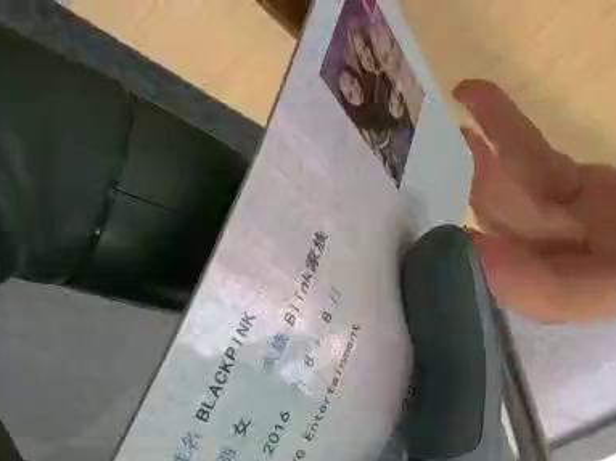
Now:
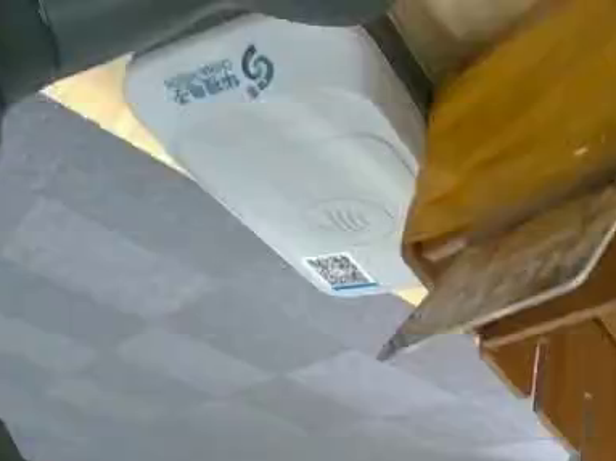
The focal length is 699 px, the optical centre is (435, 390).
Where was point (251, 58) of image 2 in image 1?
out of view
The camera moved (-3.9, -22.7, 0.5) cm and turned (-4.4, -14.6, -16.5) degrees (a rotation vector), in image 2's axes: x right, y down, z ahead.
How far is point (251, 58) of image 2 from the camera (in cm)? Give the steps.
Same point in image 1: out of view, so can't triangulate
Depth by eye: about 18.7 cm
